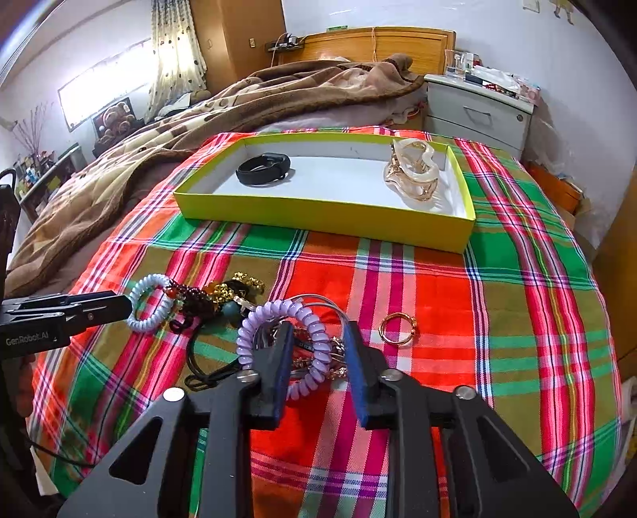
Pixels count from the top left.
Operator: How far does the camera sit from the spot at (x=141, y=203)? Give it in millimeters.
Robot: 288 millimeters.
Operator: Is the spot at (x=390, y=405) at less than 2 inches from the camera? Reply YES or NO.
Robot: NO.
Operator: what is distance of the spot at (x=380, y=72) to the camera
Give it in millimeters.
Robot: 655 millimeters.
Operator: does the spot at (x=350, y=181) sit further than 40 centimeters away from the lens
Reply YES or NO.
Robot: NO.
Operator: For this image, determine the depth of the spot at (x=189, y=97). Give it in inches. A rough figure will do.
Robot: 66 inches.
